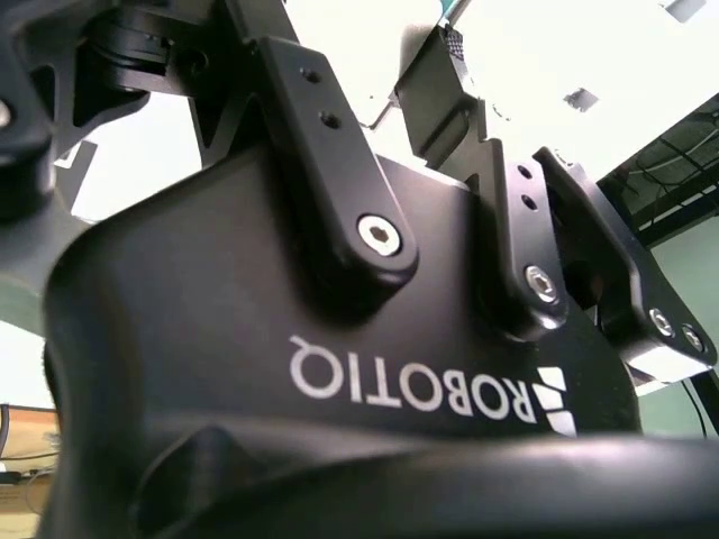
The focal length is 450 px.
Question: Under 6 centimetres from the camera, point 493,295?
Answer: no

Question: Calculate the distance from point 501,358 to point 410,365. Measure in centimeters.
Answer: about 2 centimetres

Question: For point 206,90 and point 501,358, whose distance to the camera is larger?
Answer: point 206,90

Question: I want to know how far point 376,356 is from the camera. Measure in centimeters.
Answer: about 7 centimetres

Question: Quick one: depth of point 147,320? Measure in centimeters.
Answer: about 6 centimetres

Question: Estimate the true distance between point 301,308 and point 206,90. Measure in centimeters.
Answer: about 8 centimetres

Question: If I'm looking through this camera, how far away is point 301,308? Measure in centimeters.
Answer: about 7 centimetres

